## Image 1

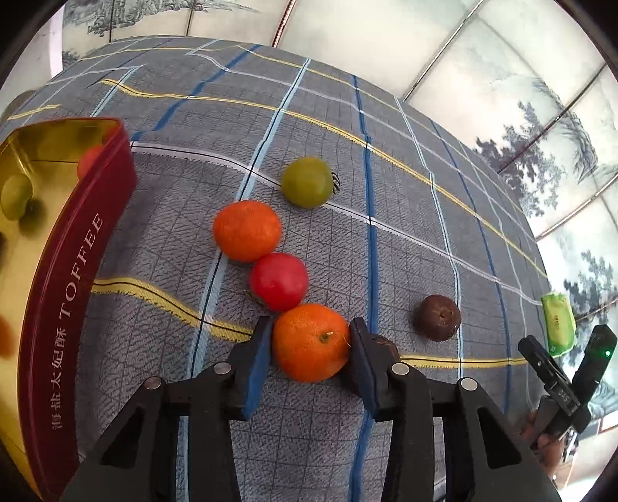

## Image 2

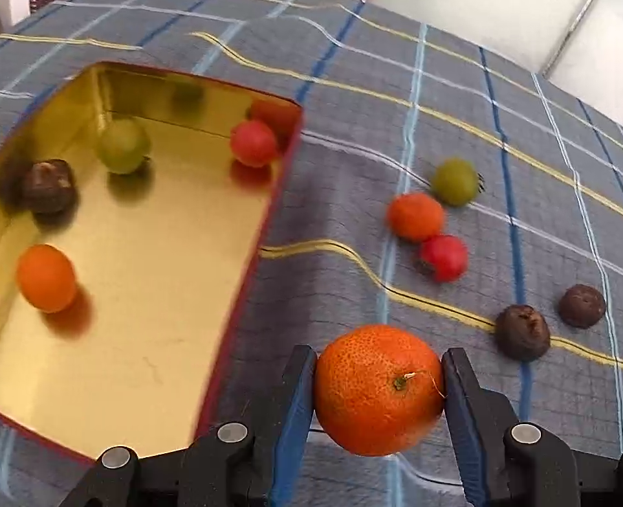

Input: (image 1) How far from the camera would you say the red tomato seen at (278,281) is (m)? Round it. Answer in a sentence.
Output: The red tomato seen at (278,281) lies at roughly 0.11 m from the camera.
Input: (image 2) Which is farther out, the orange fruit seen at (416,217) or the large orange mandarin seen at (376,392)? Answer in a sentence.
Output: Of the pair the orange fruit seen at (416,217) and the large orange mandarin seen at (376,392), the one farther out is the orange fruit.
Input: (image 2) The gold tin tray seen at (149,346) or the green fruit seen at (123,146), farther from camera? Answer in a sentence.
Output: Seen from the camera, of the gold tin tray seen at (149,346) and the green fruit seen at (123,146) the further one is the green fruit.
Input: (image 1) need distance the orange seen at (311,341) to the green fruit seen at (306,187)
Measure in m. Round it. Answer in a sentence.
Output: The 3D distance between the orange seen at (311,341) and the green fruit seen at (306,187) comes to 0.10 m.
